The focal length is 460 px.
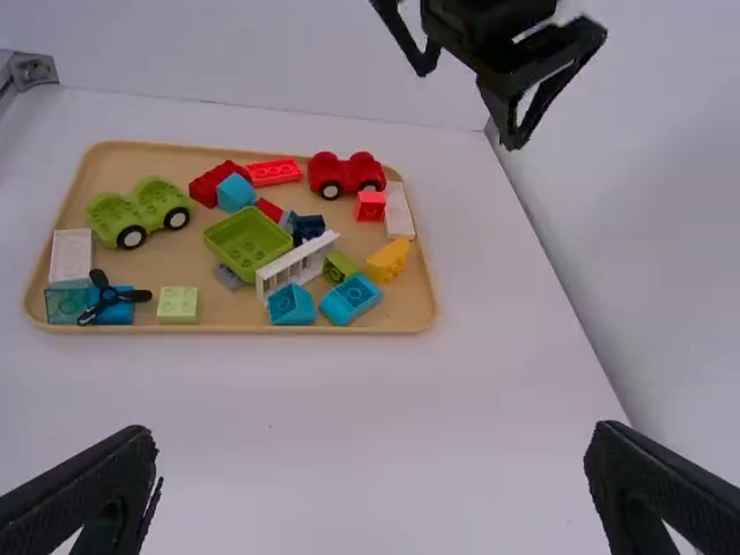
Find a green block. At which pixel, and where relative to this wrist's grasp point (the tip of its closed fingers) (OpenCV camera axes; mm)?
[249, 242], offset (-123, -75, 359)

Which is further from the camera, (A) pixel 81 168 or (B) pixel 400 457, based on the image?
(A) pixel 81 168

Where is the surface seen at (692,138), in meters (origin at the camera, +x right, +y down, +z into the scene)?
(0.302, -0.136, 0.423)

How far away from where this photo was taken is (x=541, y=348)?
48.3 centimetres

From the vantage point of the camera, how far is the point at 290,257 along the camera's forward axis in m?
0.432

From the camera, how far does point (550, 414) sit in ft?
1.421

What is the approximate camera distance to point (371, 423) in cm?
38.9

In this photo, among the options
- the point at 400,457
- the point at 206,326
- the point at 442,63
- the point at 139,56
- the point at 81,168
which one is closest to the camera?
the point at 400,457

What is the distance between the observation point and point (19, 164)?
496 mm

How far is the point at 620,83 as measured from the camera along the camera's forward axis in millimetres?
508

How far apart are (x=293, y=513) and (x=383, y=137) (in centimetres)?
53.1

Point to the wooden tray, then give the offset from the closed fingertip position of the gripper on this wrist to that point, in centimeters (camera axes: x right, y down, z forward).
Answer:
(382, 325), offset (1.0, 0.8, 36.0)

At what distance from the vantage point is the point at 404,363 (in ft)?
1.427

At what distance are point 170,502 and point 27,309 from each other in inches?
8.27

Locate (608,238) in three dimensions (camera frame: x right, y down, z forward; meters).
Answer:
(0.272, -0.051, 0.517)

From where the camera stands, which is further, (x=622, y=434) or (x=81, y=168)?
(x=81, y=168)

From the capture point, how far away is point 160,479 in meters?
0.329

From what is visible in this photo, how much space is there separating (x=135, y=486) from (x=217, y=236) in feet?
1.235

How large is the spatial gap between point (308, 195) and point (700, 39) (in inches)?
16.69
